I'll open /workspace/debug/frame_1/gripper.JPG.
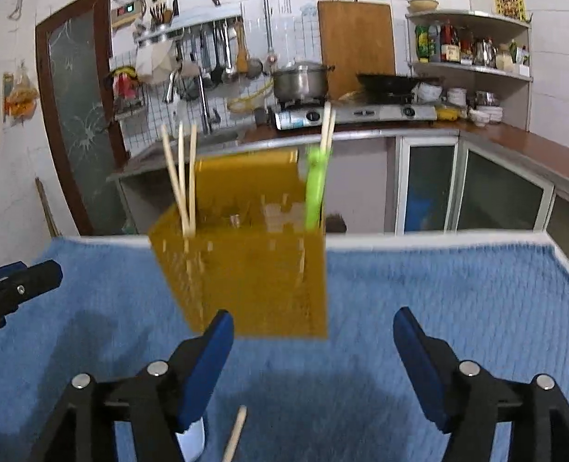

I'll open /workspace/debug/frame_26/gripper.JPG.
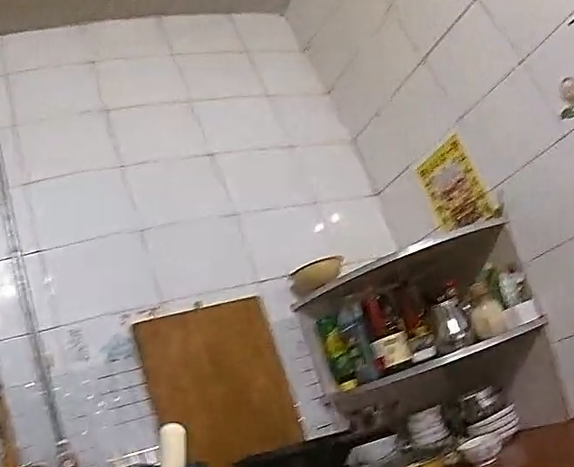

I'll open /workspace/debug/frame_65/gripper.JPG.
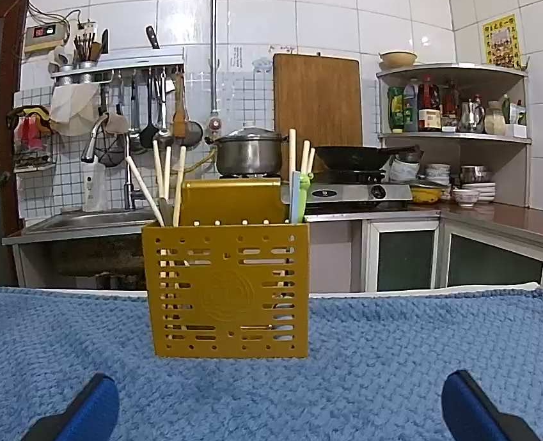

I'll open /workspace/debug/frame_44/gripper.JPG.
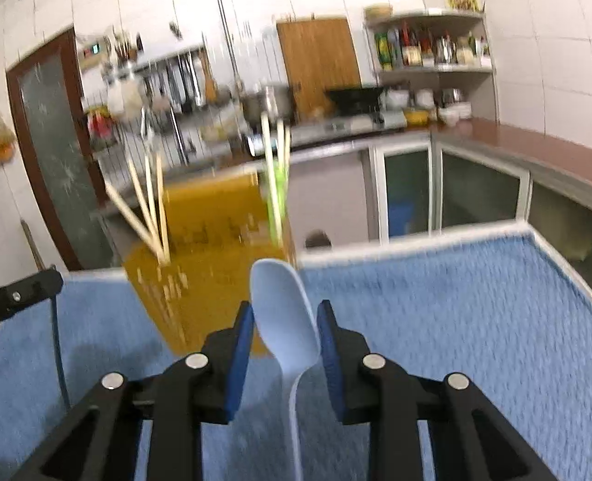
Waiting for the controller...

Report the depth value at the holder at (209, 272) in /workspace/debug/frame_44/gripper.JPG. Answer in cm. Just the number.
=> 22.3
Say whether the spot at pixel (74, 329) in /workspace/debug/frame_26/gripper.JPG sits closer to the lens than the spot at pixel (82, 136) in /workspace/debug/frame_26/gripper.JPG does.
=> Yes
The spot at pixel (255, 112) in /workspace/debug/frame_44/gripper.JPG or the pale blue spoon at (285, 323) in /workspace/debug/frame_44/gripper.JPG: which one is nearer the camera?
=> pale blue spoon at (285, 323) in /workspace/debug/frame_44/gripper.JPG
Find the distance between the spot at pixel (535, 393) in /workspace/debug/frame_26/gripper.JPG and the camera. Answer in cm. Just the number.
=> 154.0
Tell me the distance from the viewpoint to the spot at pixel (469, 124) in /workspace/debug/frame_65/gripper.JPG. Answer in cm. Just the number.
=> 158.6
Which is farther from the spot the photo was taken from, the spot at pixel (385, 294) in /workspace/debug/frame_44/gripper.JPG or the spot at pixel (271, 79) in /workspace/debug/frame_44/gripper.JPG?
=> spot at pixel (271, 79) in /workspace/debug/frame_44/gripper.JPG
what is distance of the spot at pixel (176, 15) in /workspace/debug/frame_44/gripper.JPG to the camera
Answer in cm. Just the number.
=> 111.4
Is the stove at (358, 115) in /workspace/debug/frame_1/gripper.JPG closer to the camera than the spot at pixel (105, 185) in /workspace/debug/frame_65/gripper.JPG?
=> Yes
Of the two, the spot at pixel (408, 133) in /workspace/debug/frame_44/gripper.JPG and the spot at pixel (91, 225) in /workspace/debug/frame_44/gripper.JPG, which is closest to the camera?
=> spot at pixel (408, 133) in /workspace/debug/frame_44/gripper.JPG
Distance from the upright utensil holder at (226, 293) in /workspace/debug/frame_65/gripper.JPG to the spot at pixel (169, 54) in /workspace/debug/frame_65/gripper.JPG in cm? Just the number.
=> 156.6
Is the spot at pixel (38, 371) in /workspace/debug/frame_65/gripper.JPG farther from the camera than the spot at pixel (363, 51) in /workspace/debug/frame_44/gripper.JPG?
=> No
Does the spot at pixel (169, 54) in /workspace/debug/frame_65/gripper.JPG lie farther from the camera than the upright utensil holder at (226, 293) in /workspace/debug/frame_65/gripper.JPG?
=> Yes
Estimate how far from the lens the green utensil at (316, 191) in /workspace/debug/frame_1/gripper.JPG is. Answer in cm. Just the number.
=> 24.3
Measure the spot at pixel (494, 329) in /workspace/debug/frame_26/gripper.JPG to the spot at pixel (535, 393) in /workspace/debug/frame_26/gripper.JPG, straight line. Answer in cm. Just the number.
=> 30.1
